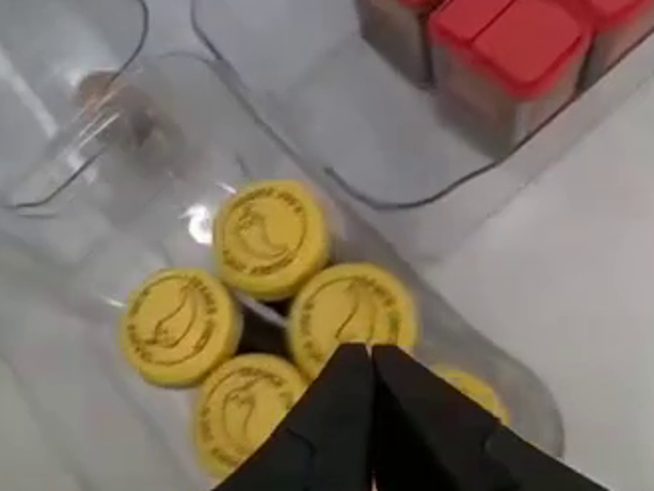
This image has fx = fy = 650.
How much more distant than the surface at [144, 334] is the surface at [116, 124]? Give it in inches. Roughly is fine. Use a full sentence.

In this image, the surface at [116, 124] is behind the surface at [144, 334] by roughly 3in.

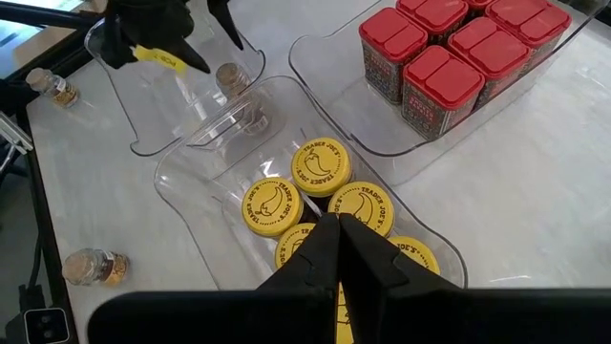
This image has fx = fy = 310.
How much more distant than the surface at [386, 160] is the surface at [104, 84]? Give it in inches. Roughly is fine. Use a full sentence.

In this image, the surface at [104, 84] is behind the surface at [386, 160] by roughly 7in.

